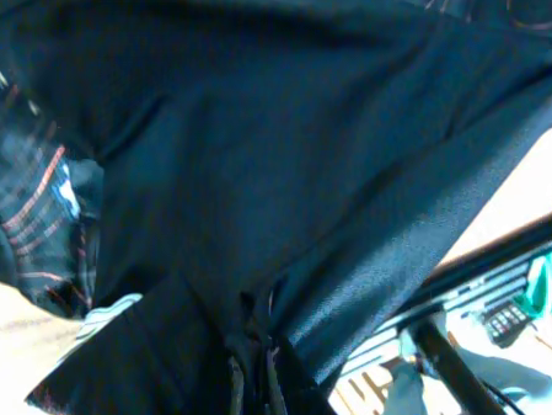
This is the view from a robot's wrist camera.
how far away is pixel (132, 96) from the camera in this shot
In centimetres, please.

Somewhere near 17.8 cm.

how far away is pixel (307, 123) from the camera in this shot
In centimetres, please.

Somewhere near 20.8 cm.

how far away is pixel (514, 22) from the camera in this shot
In centimetres, please.

Somewhere near 23.0 cm.

how far away is pixel (484, 262) from the camera in this shot
In centimetres, please.

Somewhere near 35.3 cm.

